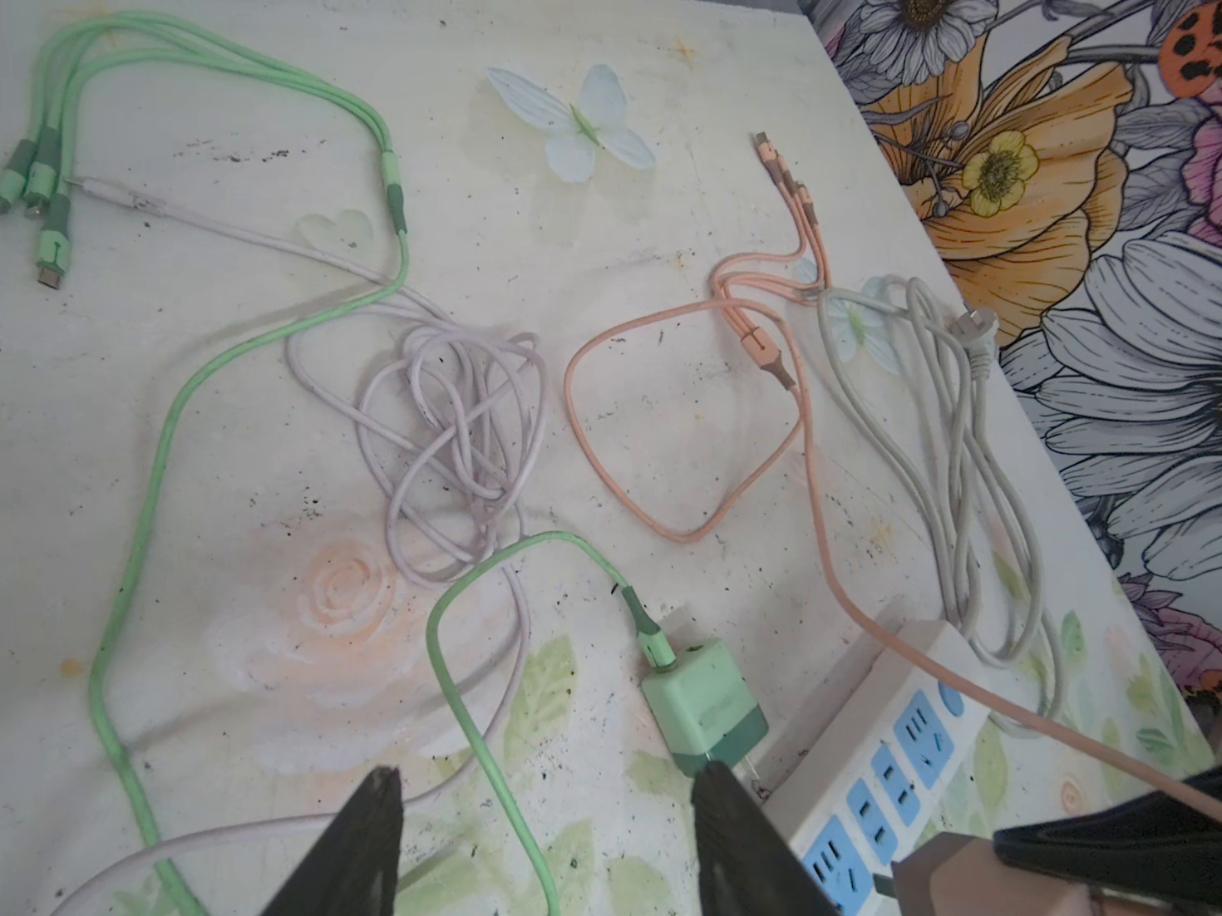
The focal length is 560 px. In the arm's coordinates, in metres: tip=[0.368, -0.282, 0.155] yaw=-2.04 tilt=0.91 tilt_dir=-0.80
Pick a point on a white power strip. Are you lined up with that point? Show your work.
White power strip: pixel (850, 808)
Where the gripper would land if lowered straight down: (402, 757)
Gap right in the image: about 0.201 m
Gap up in the image: about -0.025 m
Image right, in the arm's axes = (cos(yaw), sin(yaw)) = (cos(-2.04), sin(-2.04)) = (-0.452, -0.892)
Image up, in the arm's axes = (-sin(yaw), cos(yaw)) = (0.892, -0.452)
Move = gap right * image right + gap up * image up = 0.201 * (-0.452, -0.892) + (-0.025) * (0.892, -0.452) = (-0.113, -0.168) m
New position = tip + move = (0.368, -0.282) + (-0.113, -0.168) = (0.255, -0.450) m
Distance to move = sqrt((-0.113)^2 + (-0.168)^2) = 0.202 m
Lined up (within 0.02 m)? 0.202 >= 0.02, so no
